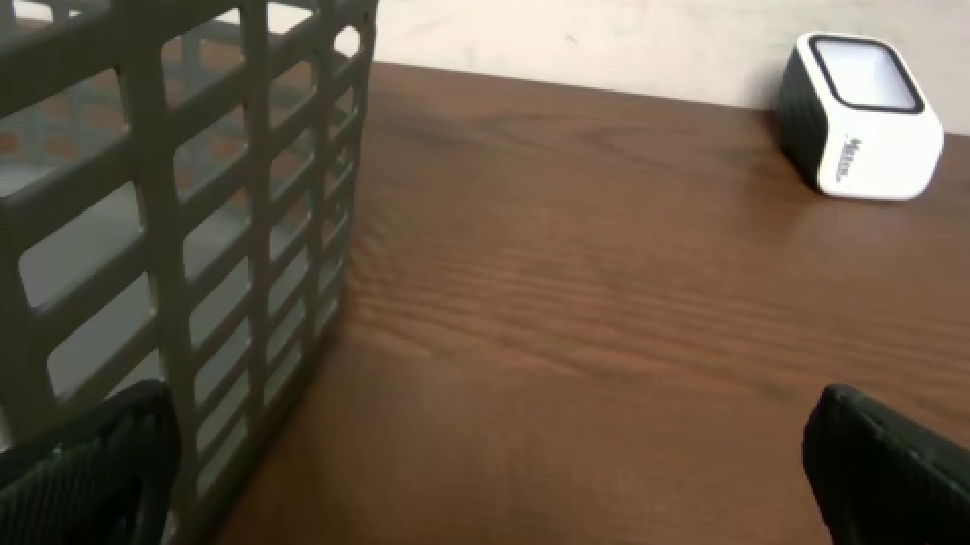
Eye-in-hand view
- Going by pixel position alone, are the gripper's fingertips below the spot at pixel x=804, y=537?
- No.
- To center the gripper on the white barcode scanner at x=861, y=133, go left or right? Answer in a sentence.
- The side of the gripper that the white barcode scanner at x=861, y=133 is on is the right.
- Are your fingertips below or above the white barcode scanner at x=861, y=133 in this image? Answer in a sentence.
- In the image, the fingertips are below the white barcode scanner at x=861, y=133.
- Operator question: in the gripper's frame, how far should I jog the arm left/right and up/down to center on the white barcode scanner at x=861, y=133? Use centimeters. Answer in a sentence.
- Aligning the claw with the white barcode scanner at x=861, y=133 in the tool frame takes 25.9 cm right and 9.4 cm down.
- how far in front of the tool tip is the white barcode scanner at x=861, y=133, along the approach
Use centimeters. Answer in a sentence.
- The fingertips would come level with the white barcode scanner at x=861, y=133 after a forward move of 35.4 cm.
